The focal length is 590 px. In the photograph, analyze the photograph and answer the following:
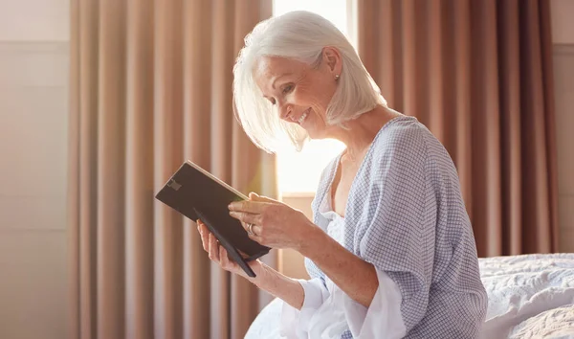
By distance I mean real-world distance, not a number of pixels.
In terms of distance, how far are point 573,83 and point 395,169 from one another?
245 cm

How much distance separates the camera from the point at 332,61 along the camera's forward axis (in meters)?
1.32

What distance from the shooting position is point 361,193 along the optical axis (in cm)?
116

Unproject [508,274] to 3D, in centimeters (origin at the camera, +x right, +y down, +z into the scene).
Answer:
(63, 30, 166)

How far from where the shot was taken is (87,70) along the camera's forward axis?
2680mm

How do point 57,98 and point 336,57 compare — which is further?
point 57,98

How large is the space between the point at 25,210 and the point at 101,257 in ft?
1.64

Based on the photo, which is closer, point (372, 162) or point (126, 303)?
point (372, 162)

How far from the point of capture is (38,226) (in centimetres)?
285

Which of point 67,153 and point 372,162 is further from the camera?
point 67,153

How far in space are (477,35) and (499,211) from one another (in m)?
0.89

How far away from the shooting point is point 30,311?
2.86m

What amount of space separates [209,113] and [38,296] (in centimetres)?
122

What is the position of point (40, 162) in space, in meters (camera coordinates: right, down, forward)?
(-1.20, -0.03, 2.85)

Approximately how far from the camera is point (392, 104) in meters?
2.85

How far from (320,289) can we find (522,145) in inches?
77.1

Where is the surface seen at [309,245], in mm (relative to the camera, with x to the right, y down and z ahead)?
(41, 138, 1062)

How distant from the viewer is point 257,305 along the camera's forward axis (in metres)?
2.78

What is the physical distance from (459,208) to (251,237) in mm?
422

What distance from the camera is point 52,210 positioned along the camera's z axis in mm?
2850

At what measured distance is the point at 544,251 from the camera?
9.50ft
